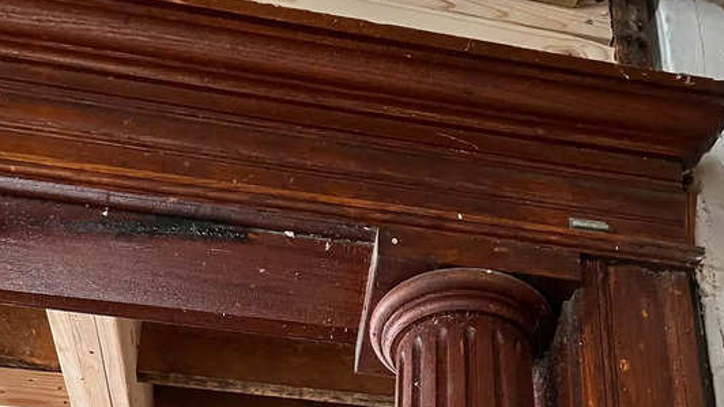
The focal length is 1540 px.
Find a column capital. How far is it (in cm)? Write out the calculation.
Location: (451, 302)
Edge pixels: (370, 319), (538, 291)
Apparent span = sqrt((538 - 370)^2 + (319 - 291)^2) = 170 px
Real span: about 25.0 cm
Distance from the camera = focal length * real span / apparent span = 1540 * 25.0 / 170 = 226.5 cm
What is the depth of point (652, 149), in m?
2.407
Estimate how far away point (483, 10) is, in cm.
252.8
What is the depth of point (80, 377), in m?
3.008
